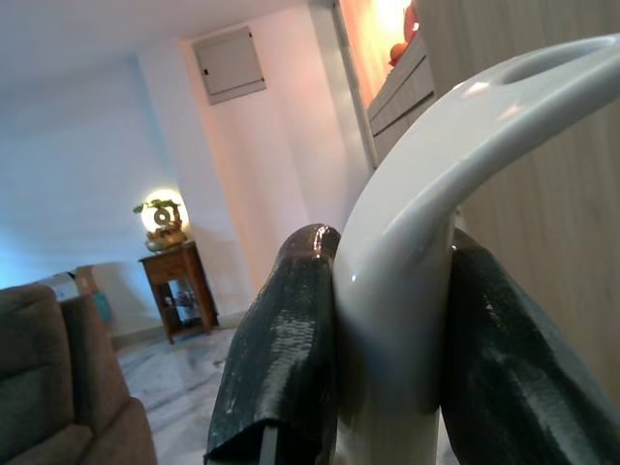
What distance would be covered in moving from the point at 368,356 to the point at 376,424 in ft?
0.053

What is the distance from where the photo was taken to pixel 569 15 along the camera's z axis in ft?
3.016

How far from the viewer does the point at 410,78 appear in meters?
1.282

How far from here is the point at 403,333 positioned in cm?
6.4

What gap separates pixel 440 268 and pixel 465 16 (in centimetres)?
108.8

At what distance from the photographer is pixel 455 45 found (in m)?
0.967

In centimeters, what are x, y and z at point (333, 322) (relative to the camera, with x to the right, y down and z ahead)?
(0.4, 1.6, 6.4)

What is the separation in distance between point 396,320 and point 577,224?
1143mm

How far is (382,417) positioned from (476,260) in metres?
0.033

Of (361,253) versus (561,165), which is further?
(561,165)

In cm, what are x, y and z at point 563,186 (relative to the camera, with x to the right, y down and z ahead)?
(63.6, -10.1, 96.9)

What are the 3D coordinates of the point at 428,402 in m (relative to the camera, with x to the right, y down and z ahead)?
(0.022, 0.032, 0.071)

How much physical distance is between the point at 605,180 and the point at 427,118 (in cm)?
114.3

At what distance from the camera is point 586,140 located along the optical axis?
941 mm

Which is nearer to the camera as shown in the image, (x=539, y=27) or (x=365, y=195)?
(x=365, y=195)

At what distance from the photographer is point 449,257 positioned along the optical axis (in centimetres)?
6.4

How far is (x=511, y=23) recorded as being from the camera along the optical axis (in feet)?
3.068

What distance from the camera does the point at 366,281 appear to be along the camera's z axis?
0.062 meters

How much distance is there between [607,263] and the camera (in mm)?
1004

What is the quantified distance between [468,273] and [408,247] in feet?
0.053
